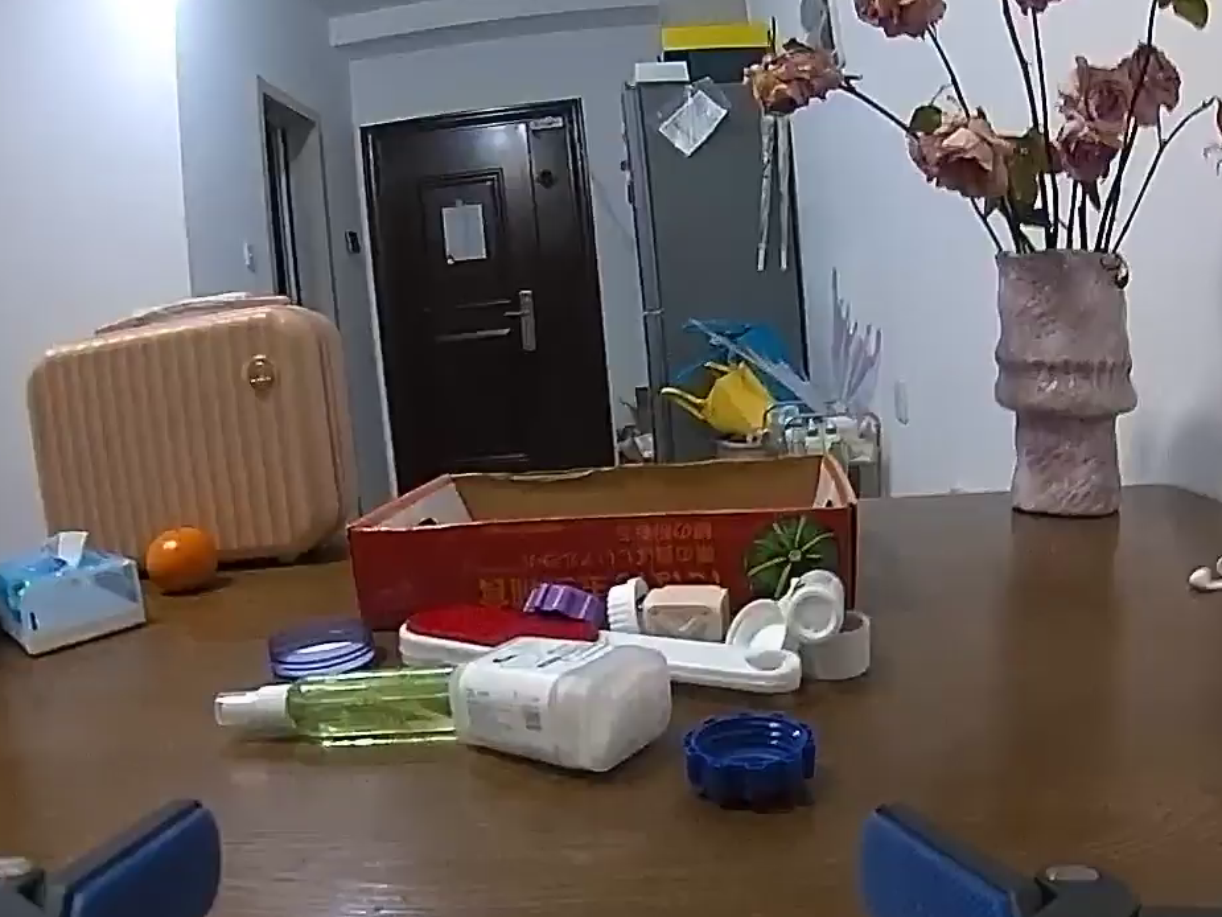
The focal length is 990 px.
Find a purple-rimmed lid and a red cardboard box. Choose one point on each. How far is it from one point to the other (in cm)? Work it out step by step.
Purple-rimmed lid: at (316, 648), depth ≈ 60.5 cm
Red cardboard box: at (741, 527), depth ≈ 59.7 cm
Offset across the image ≈ 27.5 cm
Depth offset = 60.5 - 59.7 = 0.8 cm
Distance = √(offset across the image² + depth offset²) = √(27.5² + 0.8²) = 27.5 cm
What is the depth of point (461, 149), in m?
4.901
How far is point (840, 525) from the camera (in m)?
0.585
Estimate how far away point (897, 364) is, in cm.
213.7
